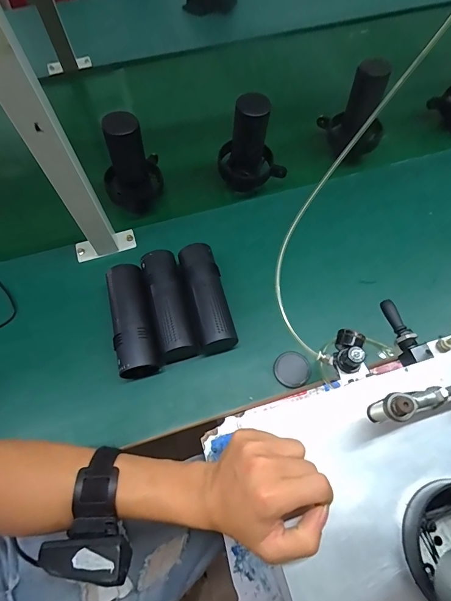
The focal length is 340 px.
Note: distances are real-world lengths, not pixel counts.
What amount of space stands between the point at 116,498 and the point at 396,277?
0.505m

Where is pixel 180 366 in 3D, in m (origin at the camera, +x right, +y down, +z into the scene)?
(-0.067, 0.097, 0.500)

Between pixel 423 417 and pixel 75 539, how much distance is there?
1.077 feet

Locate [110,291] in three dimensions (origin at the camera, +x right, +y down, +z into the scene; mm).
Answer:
(-171, -13, 503)

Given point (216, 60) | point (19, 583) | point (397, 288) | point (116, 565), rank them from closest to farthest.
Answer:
point (116, 565) → point (19, 583) → point (397, 288) → point (216, 60)

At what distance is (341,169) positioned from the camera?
26.32 inches

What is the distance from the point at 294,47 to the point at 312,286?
3.051 feet

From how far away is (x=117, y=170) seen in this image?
58.6 cm

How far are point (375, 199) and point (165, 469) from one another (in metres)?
0.540

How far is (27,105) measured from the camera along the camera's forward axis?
0.322 m

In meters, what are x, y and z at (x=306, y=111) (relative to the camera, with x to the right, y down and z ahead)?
(0.292, -0.678, 1.217)

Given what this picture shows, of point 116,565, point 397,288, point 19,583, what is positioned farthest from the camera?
point 397,288

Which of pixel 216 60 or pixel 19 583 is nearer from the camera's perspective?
pixel 19 583

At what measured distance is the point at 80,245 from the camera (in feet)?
1.904

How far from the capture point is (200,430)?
0.470 m

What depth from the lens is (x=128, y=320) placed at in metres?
0.473

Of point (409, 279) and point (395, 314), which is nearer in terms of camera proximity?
point (395, 314)

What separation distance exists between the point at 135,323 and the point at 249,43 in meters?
0.990

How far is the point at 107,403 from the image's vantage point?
1.605 ft

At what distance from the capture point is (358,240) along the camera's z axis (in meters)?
0.565

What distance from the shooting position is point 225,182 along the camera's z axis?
0.654 metres

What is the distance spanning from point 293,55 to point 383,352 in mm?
1039
